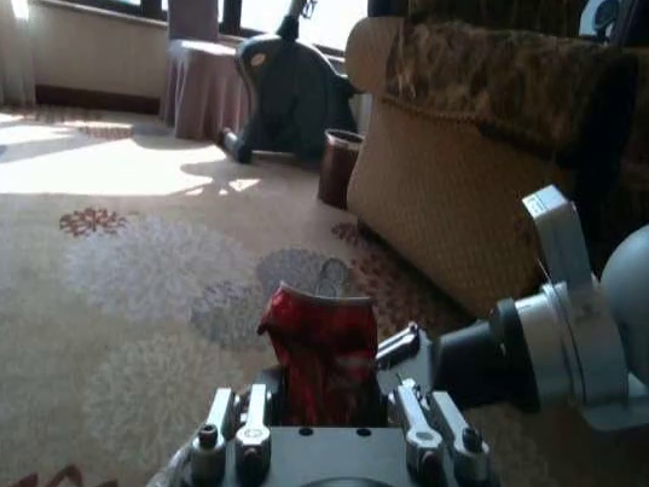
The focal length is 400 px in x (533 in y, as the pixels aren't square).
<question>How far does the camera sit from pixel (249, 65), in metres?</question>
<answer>That's 2.247 m.</answer>
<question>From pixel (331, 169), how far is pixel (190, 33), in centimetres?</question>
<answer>Just about 148.2 cm.</answer>
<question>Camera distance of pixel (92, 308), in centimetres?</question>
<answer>97.0 cm or so.</answer>
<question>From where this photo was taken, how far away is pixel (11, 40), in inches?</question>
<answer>The camera is 86.7 in from pixel (11, 40).</answer>
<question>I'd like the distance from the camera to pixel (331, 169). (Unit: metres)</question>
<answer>Close to 1.914 m.</answer>
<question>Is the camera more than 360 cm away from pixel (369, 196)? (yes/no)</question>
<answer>no</answer>
